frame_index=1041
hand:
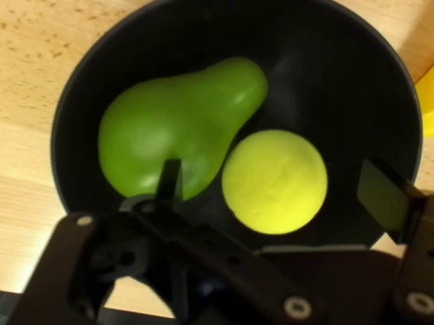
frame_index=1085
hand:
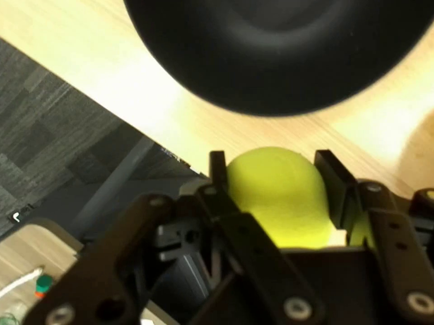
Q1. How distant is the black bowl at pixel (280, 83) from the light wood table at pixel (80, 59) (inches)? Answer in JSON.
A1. {"result_in": 7.3}

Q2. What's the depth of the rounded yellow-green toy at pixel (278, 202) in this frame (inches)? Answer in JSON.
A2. {"result_in": 5.6}

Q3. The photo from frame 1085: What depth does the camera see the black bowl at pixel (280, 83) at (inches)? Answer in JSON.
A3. {"result_in": 8.7}

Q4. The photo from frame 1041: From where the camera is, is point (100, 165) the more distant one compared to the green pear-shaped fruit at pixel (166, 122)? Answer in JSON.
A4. {"result": true}

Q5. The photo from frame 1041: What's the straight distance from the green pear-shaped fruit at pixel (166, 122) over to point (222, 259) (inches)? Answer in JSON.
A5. {"result_in": 3.1}

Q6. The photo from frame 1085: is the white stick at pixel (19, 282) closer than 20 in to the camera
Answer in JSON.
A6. {"result": false}

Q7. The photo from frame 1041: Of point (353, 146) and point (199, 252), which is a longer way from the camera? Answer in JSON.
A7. {"result": "point (353, 146)"}

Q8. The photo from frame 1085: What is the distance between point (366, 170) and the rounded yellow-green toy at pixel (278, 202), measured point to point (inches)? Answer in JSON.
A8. {"result_in": 7.2}

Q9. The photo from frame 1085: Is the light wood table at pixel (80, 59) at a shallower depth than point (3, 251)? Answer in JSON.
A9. {"result": true}

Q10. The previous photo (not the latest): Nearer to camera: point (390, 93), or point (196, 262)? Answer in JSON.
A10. {"result": "point (196, 262)"}

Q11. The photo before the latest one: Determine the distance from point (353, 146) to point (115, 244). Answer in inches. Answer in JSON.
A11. {"result_in": 5.5}

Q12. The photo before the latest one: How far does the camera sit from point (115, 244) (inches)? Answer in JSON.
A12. {"result_in": 3.9}

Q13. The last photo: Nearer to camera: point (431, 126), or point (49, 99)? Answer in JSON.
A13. {"result": "point (431, 126)"}

